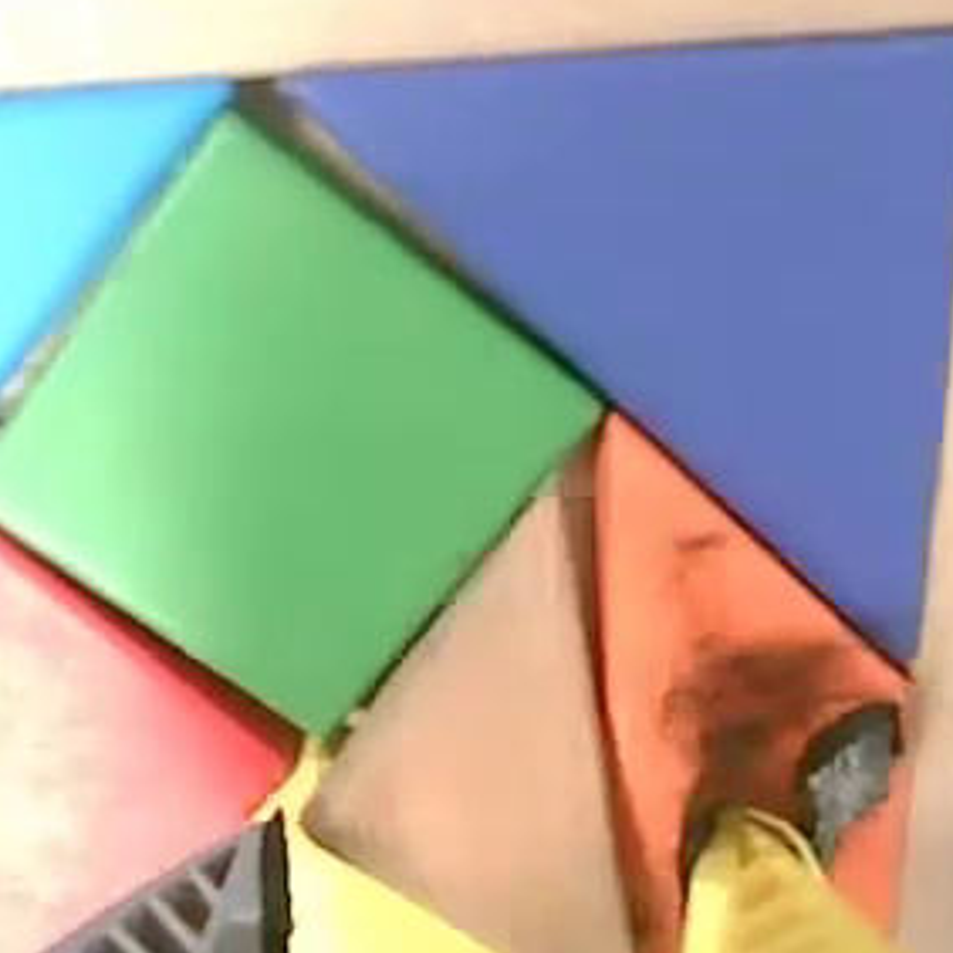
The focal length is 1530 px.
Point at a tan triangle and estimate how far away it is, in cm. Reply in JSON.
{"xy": [484, 762], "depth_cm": 11.8}
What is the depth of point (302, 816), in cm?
12.9
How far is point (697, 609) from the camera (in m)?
0.12
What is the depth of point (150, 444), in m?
0.12
